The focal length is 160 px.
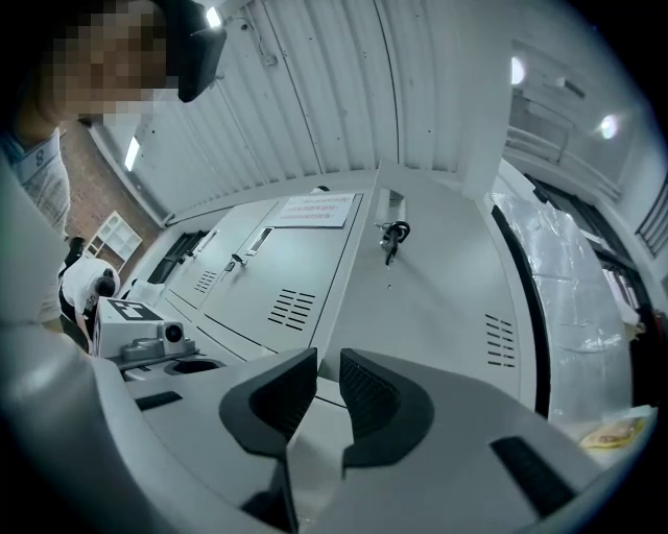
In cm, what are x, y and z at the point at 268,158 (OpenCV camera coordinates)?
(-63.5, -120.2, 138.0)

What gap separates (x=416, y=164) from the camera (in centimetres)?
106.3

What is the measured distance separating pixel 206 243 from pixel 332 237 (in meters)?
0.484

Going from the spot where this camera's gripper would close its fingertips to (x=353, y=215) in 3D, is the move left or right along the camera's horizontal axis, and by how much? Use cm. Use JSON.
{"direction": "right", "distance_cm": 6.1}

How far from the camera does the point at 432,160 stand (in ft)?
3.218

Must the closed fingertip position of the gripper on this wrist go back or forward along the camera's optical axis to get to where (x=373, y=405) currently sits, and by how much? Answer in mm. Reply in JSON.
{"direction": "back", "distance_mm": 40}

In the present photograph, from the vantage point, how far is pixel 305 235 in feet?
1.126

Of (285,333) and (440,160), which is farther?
(440,160)

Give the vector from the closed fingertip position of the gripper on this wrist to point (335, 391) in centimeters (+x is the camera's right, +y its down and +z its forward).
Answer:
(1.4, 8.8, 5.4)

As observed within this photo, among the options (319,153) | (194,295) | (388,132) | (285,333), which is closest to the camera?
(285,333)

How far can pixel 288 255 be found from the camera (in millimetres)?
319

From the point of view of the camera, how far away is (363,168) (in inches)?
49.34

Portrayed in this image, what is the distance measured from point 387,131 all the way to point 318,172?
28.83 inches

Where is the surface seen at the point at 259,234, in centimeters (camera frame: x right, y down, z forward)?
(-18.9, -10.4, 40.0)

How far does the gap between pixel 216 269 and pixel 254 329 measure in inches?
9.49

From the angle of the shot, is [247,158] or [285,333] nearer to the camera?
[285,333]

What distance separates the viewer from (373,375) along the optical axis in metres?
0.072

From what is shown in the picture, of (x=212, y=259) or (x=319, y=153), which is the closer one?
(x=212, y=259)

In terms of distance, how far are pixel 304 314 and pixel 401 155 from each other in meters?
1.447

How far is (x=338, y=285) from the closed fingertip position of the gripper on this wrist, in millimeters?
147

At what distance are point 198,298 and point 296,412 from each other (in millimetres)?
387

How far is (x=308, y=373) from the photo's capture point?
0.094 meters

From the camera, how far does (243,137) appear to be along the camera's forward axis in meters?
1.205

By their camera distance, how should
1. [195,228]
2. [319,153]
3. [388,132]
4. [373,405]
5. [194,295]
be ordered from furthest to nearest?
1. [195,228]
2. [319,153]
3. [388,132]
4. [194,295]
5. [373,405]

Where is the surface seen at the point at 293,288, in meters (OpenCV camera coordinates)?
(-0.061, 0.027, 0.266)

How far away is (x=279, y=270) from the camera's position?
0.299m

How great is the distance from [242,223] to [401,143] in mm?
1302
